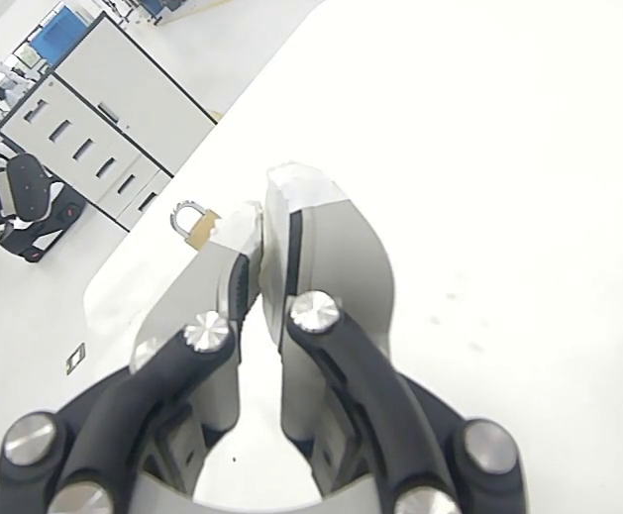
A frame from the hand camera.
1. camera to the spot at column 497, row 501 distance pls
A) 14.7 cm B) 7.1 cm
B
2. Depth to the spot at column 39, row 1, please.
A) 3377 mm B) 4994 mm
B
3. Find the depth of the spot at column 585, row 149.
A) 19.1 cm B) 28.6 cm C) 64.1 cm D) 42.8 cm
B
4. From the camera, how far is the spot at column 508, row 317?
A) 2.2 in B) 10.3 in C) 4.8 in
B
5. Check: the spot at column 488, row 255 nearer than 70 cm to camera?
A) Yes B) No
A
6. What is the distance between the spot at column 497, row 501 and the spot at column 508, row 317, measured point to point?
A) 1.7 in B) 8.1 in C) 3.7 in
B
